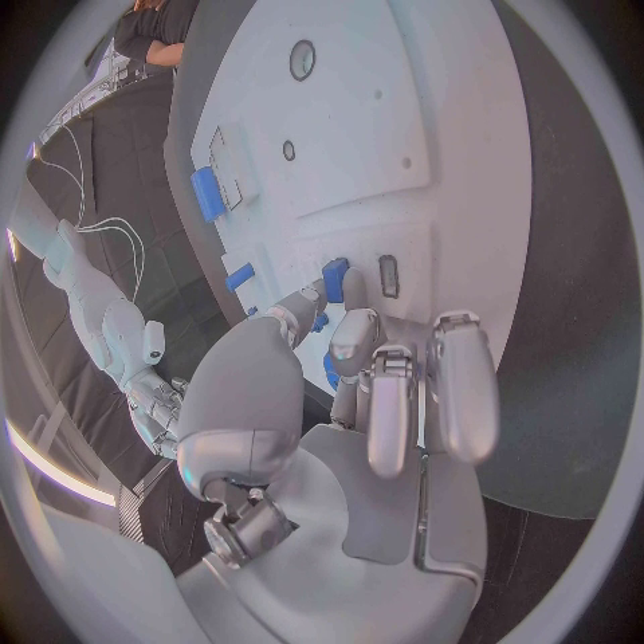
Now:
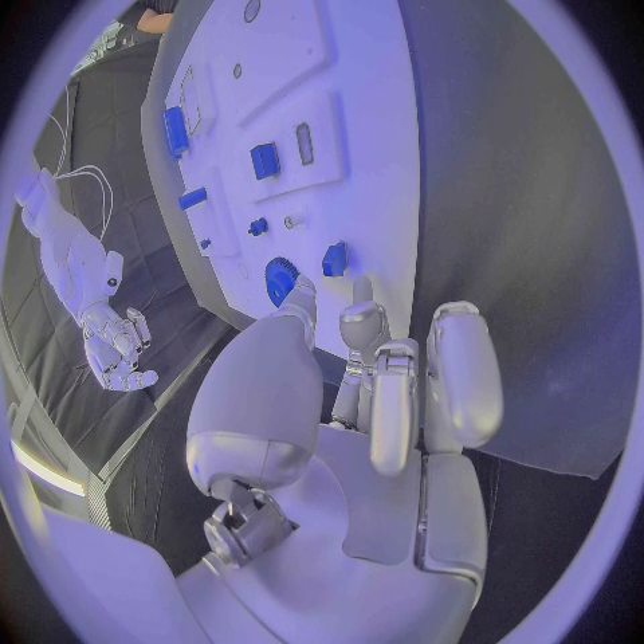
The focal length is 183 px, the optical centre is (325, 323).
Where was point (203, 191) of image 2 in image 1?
[249, 267]
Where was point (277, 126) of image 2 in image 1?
[352, 242]
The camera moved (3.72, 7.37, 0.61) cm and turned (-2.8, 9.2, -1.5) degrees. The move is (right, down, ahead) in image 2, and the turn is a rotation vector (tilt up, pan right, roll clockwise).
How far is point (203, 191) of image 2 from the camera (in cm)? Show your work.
Same point in image 1: (249, 267)
Lens distortion: too large to triangulate
Estimated depth: about 19.0 cm
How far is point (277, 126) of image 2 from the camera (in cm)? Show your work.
Same point in image 1: (352, 242)
Lens distortion: too large to triangulate
Estimated depth: about 10.8 cm
